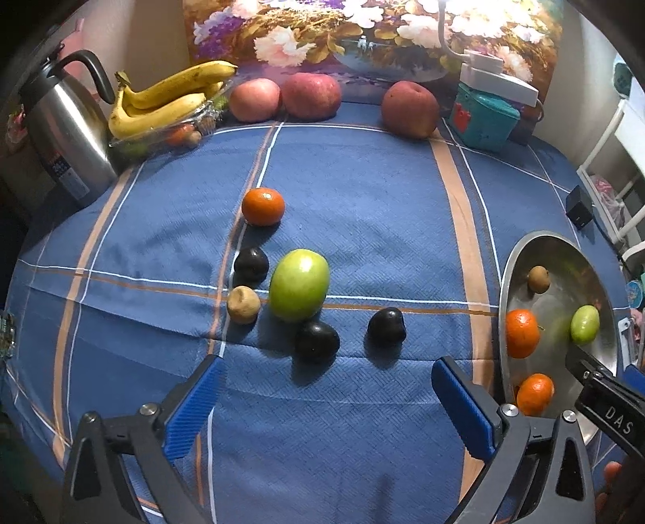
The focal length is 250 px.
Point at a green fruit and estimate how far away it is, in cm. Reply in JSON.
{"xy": [298, 284], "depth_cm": 15.3}
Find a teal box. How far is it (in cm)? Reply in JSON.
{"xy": [482, 119], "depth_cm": 22.2}
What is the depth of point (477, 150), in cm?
26.6
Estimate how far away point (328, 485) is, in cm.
13.0
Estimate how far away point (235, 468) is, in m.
0.133
